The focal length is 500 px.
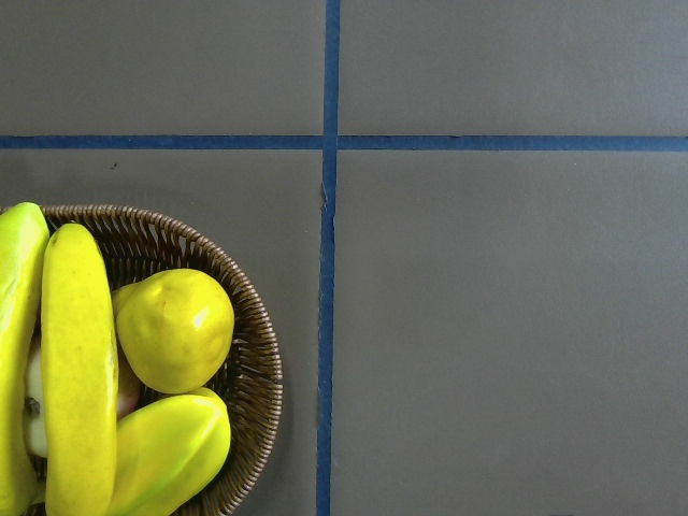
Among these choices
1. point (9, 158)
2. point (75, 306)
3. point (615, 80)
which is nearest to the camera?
point (75, 306)

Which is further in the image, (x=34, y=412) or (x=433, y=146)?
(x=433, y=146)

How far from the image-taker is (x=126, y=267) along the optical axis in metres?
0.36

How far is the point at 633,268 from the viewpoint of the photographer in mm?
345

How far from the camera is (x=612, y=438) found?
34.8 cm

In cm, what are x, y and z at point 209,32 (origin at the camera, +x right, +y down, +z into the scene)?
(-9.9, -16.2, 36.0)

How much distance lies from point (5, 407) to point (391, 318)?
239 mm

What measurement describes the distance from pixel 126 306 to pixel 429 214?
20.7cm

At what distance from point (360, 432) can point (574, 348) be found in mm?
162

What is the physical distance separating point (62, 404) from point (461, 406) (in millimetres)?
251

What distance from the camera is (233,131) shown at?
360 mm

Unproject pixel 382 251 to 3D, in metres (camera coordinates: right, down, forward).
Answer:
(0.026, -0.004, 0.355)

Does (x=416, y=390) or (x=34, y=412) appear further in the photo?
(x=416, y=390)

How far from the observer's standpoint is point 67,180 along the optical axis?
14.47 inches

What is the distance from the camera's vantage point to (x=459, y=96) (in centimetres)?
35.0

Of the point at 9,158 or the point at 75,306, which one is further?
the point at 9,158

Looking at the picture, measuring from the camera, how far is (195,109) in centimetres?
36.1

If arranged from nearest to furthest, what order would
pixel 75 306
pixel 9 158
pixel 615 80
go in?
pixel 75 306 < pixel 615 80 < pixel 9 158

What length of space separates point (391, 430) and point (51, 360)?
0.22 metres

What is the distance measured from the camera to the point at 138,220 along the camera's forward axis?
0.32 meters

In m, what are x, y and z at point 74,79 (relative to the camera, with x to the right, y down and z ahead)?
(-0.200, -0.131, 0.366)

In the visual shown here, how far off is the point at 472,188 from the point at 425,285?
2.99 inches

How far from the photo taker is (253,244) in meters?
0.36
